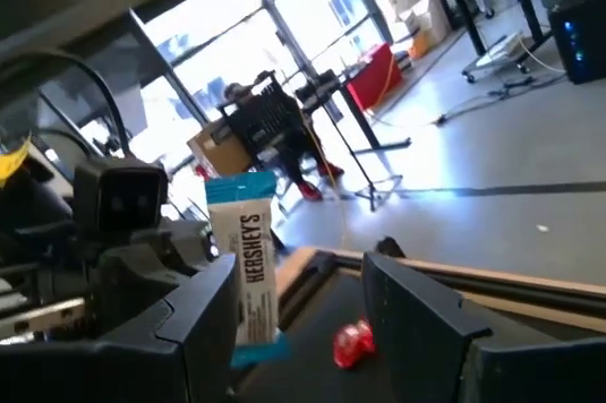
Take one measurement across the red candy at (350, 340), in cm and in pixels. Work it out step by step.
True span ≈ 5.3 cm
Edges: (342, 328), (361, 357)
Span in pixels = sqrt((361 - 342)^2 + (357 - 328)^2) = 35 px
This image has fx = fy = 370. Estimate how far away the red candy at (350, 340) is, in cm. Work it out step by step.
Depth = focal length * true span / span in pixels = 370 * 5.3 / 35 = 56.0 cm
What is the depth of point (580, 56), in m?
2.224
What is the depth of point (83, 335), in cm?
19.7
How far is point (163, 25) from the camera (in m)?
3.419
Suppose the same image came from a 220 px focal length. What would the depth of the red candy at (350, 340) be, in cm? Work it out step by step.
Depth = focal length * true span / span in pixels = 220 * 5.3 / 35 = 33.3 cm
